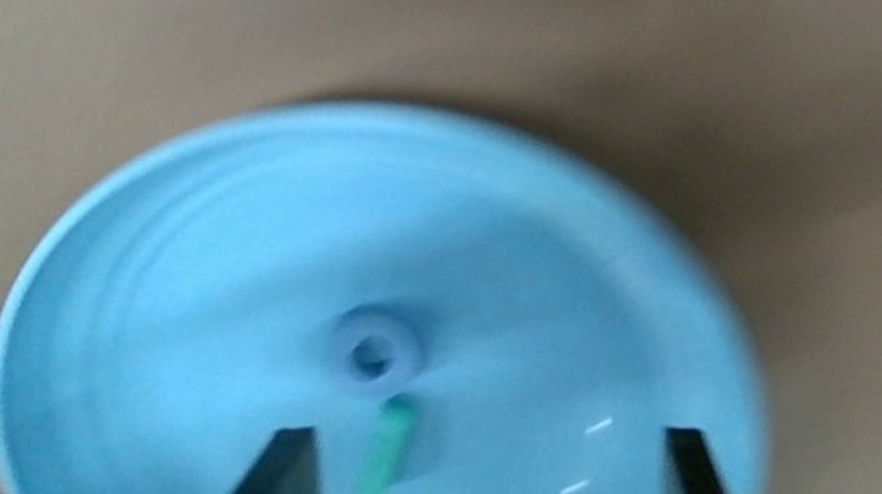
The planar move that aligns the end effector with the blue plate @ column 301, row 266 is 53 millimeters to the left and 26 millimeters up.
The blue plate has a depth from the camera of 220 millimeters.
